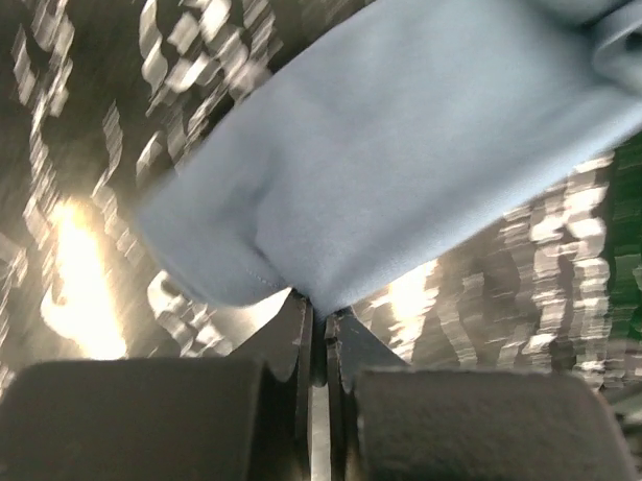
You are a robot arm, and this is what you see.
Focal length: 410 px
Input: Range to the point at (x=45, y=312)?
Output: 8.8 inches.
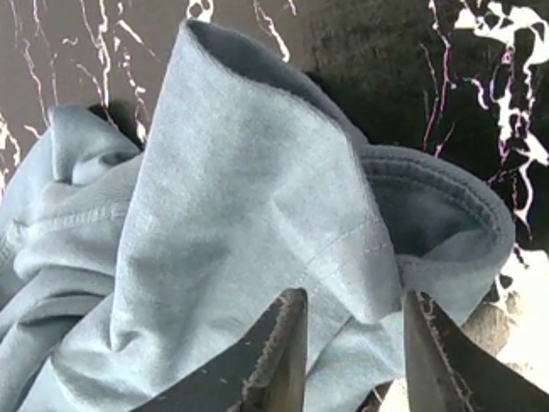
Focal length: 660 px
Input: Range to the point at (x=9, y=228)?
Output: 13.3 inches.
